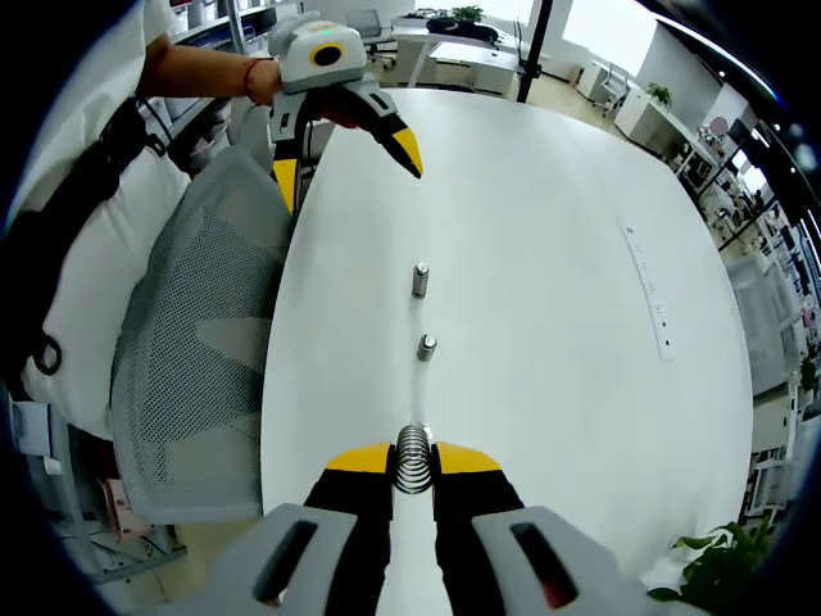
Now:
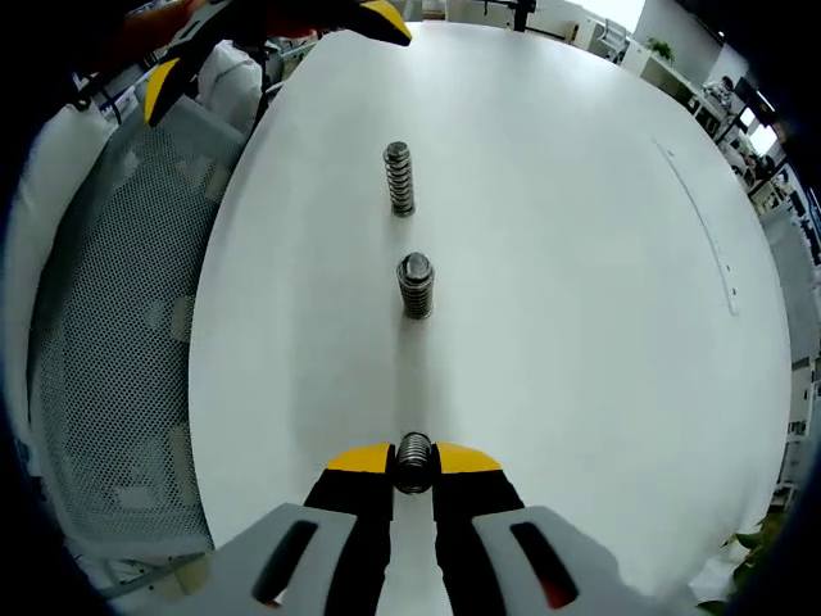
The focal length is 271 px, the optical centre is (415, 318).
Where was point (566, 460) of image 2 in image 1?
[507, 448]
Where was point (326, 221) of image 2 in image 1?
[369, 295]
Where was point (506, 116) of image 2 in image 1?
[492, 216]
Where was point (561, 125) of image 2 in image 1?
[533, 220]
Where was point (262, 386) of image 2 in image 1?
[326, 395]
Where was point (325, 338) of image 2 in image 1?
[370, 369]
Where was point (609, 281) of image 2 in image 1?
[544, 343]
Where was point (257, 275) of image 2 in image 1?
[322, 324]
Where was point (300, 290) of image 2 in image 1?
[354, 339]
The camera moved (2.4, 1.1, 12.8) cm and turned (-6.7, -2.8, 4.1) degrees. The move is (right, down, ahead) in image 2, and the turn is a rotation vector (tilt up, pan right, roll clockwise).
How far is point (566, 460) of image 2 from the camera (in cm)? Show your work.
In image 1: (507, 448)
Lens distortion: too large to triangulate
Estimated depth ≈ 13.5 cm
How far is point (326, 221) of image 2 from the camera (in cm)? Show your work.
In image 1: (369, 295)
Lens distortion: too large to triangulate
Estimated depth ≈ 18.1 cm
